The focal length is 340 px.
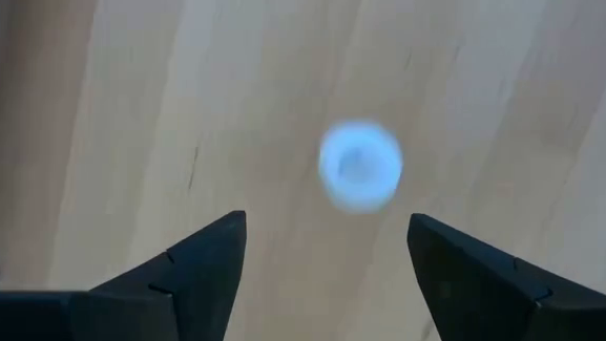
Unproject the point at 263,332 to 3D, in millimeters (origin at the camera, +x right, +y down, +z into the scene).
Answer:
(-25, 102, 213)

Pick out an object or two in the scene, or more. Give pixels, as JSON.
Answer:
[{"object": "white medicine bottle", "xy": [358, 166]}]

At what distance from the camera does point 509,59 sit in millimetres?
184

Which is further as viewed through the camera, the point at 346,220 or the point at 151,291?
the point at 346,220

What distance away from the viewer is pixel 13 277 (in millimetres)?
212

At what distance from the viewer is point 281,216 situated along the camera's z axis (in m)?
0.201

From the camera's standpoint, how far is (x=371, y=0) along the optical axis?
181 millimetres

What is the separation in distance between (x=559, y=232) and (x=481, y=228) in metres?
0.045

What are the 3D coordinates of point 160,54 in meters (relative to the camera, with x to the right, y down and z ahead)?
(-0.080, -0.065, 0.188)

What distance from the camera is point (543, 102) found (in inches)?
7.38

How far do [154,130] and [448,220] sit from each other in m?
0.179

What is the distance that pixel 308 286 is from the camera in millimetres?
208

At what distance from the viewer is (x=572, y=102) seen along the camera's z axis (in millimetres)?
187

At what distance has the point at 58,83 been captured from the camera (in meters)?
0.192

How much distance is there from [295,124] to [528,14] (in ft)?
0.450

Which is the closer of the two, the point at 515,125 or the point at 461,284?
the point at 461,284

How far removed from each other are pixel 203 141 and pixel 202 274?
138mm

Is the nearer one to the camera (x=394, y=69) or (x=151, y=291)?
(x=151, y=291)
